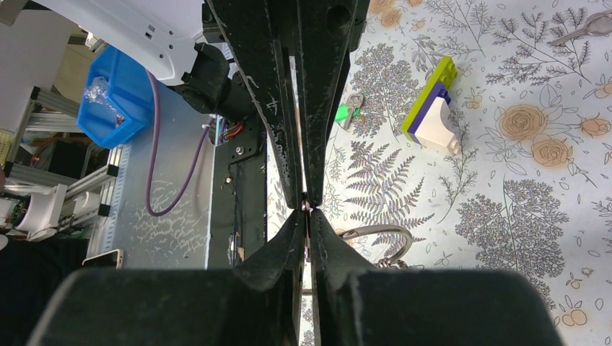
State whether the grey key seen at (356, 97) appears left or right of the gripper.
right
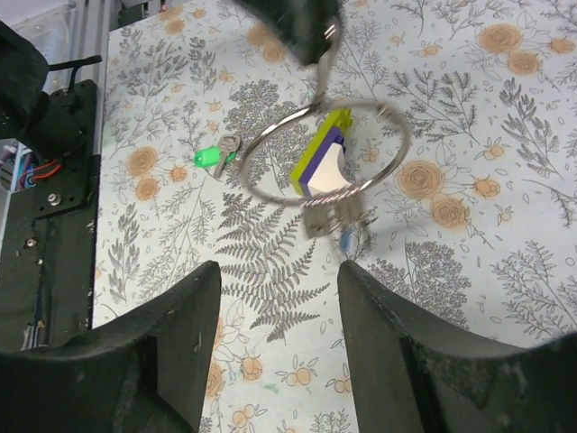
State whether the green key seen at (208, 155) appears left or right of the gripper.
left
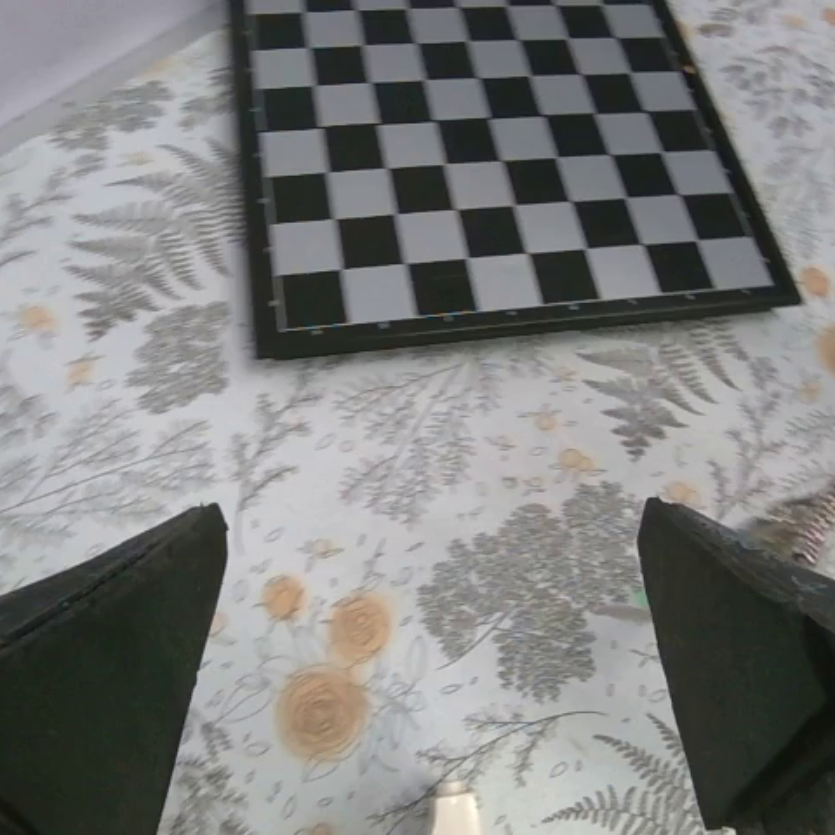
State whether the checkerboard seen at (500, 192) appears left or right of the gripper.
right
